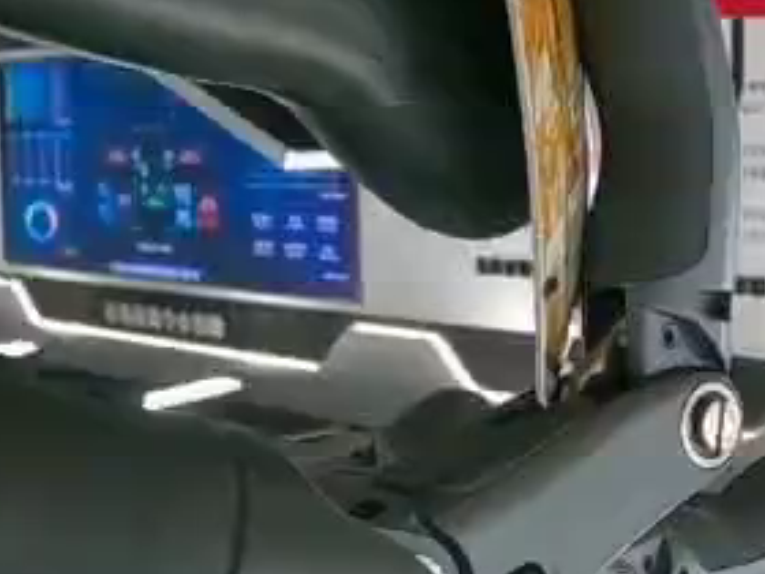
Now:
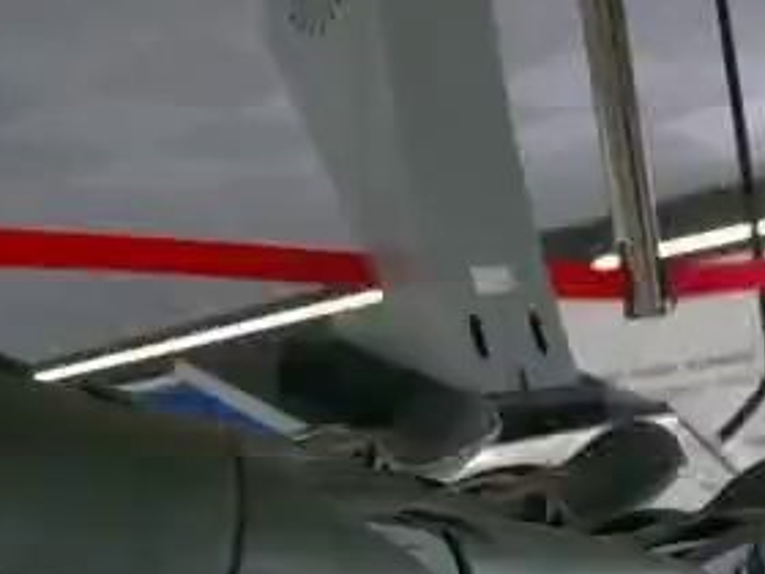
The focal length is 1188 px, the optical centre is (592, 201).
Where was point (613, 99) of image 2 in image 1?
out of view
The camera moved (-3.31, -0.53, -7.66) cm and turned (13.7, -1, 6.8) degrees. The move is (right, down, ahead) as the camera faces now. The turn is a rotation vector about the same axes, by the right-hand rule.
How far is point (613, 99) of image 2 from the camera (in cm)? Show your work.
Same point in image 1: out of view, so can't triangulate
Depth by eye: about 163.3 cm
